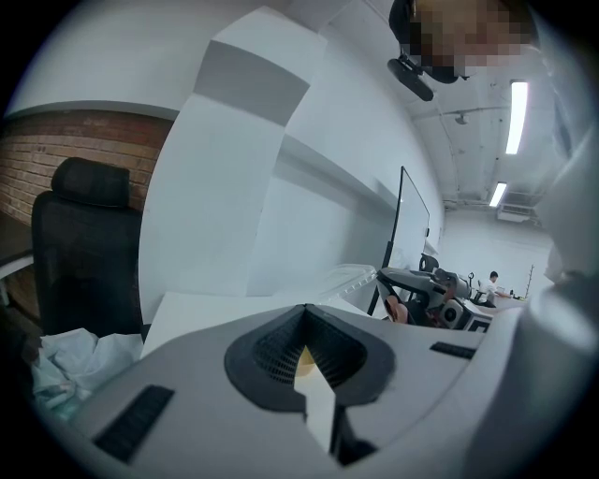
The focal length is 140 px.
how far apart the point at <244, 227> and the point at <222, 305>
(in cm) 28.0 cm.
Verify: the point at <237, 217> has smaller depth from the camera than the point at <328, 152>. Yes.
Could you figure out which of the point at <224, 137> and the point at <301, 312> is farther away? The point at <224, 137>.
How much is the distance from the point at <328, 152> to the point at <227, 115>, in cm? 49.7 cm.
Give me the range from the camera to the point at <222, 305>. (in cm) 41.0 cm.
